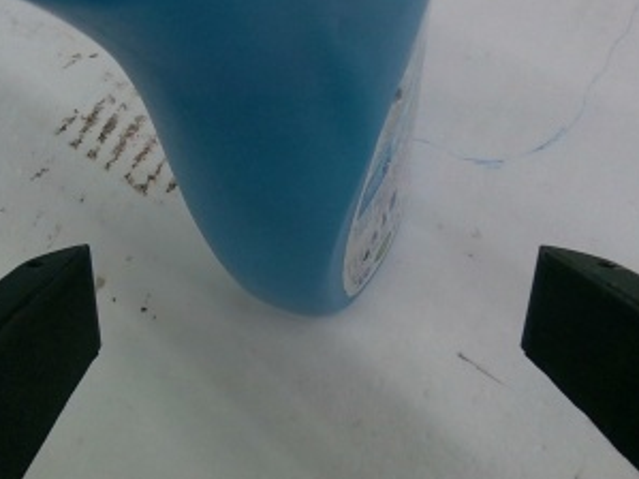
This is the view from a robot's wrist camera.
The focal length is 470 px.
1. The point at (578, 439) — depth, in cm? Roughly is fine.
By my estimate, the point at (578, 439) is 15cm from the camera.
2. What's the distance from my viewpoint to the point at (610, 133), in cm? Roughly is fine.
The point at (610, 133) has a depth from the camera of 18cm.
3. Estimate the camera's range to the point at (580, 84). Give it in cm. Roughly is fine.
The camera is separated from the point at (580, 84) by 19cm.
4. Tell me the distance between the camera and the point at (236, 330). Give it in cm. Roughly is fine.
The point at (236, 330) lies at roughly 17cm from the camera.
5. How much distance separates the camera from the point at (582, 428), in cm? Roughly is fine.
Seen from the camera, the point at (582, 428) lies at a depth of 15cm.
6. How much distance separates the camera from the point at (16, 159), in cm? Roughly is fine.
The z-distance from the camera to the point at (16, 159) is 20cm.
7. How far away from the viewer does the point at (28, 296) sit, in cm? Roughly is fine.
From the lens, the point at (28, 296) is about 7cm away.
